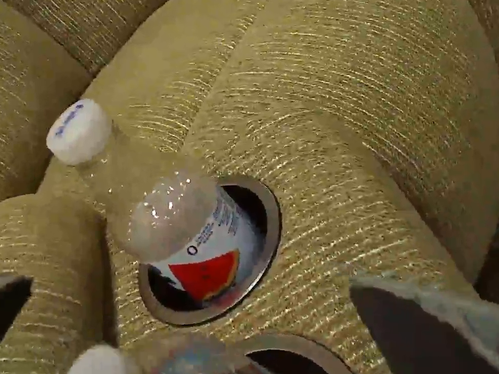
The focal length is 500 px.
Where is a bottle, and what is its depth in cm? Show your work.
Position in the image: (168, 210)
Edges: (117, 243), (182, 158)
Span in the image = √((182 − 117)² + (243 − 158)²) = 107 px
Actual span ≈ 6.1 cm
Depth = focal length × actual span ÷ span in the image = 500 × 6.1 ÷ 107 = 28.5 cm
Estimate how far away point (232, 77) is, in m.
0.535
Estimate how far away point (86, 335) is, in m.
0.290
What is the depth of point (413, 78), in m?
0.483
